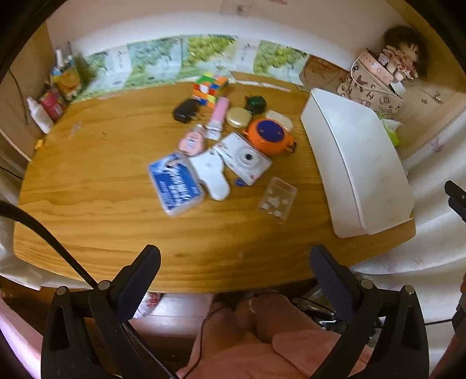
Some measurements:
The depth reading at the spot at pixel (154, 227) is 0.245 m.
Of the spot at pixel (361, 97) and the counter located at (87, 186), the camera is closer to the counter located at (87, 186).
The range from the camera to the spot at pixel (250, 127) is 0.305 m.
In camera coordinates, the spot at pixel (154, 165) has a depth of 0.246 m.
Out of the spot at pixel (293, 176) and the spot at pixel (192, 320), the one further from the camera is the spot at pixel (192, 320).
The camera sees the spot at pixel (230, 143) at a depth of 0.294 m.
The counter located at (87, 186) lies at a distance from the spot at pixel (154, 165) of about 0.149 m.
